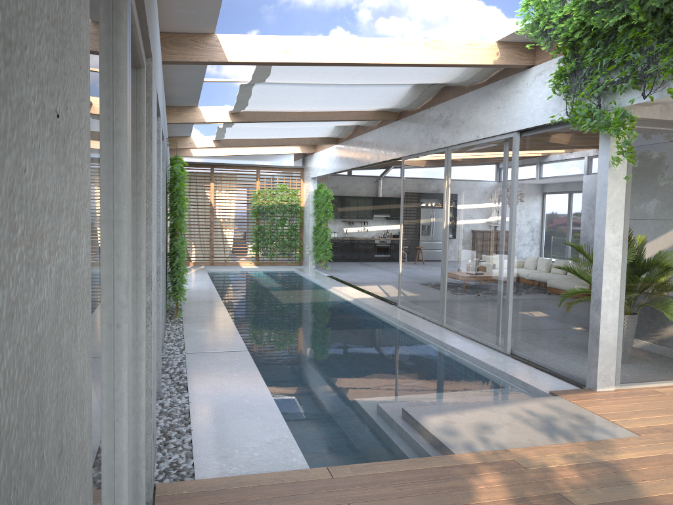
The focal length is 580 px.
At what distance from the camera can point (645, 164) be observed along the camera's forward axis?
18.7 feet

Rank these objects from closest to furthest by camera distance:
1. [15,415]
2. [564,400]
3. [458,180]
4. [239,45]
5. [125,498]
[15,415]
[125,498]
[564,400]
[239,45]
[458,180]

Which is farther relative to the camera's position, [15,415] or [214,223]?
[214,223]

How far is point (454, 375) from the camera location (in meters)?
6.47

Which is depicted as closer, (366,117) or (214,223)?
(366,117)

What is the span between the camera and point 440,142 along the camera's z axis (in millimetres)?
9012

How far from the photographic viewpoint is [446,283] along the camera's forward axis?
8831mm

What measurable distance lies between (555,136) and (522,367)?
8.59 ft

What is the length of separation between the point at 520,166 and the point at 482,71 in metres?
1.36

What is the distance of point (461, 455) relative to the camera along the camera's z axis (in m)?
4.09

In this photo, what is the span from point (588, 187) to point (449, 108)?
326cm

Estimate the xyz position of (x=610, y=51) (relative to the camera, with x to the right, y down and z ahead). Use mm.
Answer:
(2476, -1816, 5273)

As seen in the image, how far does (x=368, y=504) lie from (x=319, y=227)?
1389 centimetres

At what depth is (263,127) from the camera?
41.6ft

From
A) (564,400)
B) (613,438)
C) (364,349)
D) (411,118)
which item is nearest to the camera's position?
(613,438)

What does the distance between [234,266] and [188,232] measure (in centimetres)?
183

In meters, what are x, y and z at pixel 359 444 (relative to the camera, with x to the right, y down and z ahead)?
(0.18, 1.47, 4.46)

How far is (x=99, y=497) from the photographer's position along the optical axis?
60.5 inches

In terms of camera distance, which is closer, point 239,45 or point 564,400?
point 564,400

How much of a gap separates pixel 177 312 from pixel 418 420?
5.84 metres

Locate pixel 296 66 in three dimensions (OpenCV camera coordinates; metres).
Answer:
(-0.46, -2.16, 6.78)

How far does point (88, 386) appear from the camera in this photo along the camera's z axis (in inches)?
31.7

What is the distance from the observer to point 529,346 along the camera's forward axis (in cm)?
692
